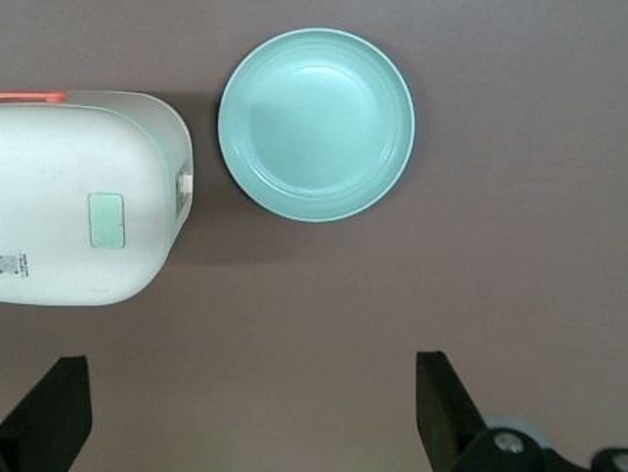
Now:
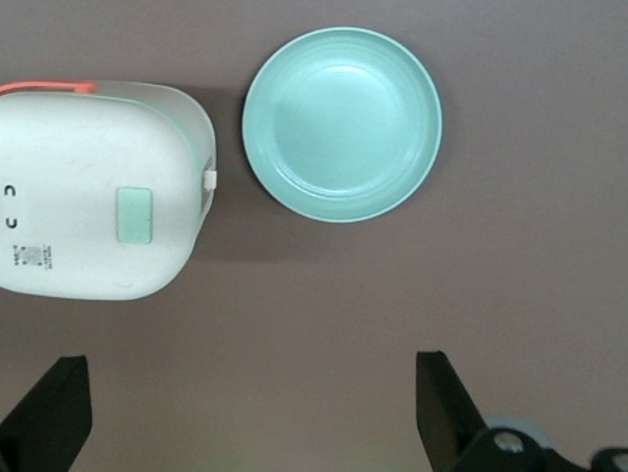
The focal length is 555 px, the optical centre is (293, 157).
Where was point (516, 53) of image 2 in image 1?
[486, 48]
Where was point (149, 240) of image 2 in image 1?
[123, 244]
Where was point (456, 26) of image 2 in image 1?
[425, 23]
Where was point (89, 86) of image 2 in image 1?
[60, 96]
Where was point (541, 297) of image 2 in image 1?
[522, 288]
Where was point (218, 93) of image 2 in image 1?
[194, 98]
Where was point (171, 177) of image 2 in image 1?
[142, 182]
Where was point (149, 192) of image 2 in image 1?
[120, 198]
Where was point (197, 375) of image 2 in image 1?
[185, 378]
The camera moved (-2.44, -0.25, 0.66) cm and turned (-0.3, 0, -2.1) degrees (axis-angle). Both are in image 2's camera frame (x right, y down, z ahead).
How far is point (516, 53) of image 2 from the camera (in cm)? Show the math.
In image 1: (486, 48)
Lens distortion: small
With the camera's turn undone = (486, 48) rotated by (0.3, 0, 2.1) degrees = (490, 52)
Disparity in x = 490 - 516 = -26 px
Pixels from centre = 490 - 293 = 197 px
Depth = (focal length × move right - pixels from centre × move ahead) / disparity = (555 × (-2.44) - 197 × 0.66) / (-26) = (-1354.2 - 130.02) / (-26) = -1484.22 / (-26) = 57.1 cm
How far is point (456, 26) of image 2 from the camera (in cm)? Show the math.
In image 1: (425, 23)
Lens distortion: small
With the camera's turn undone = (425, 23) rotated by (0.3, 0, 2.1) degrees = (430, 25)
Disparity in x = 430 - 456 = -26 px
Pixels from centre = 430 - 293 = 137 px
Depth = (focal length × move right - pixels from centre × move ahead) / disparity = (555 × (-2.44) - 137 × 0.66) / (-26) = (-1354.2 - 90.42) / (-26) = -1444.62 / (-26) = 55.6 cm
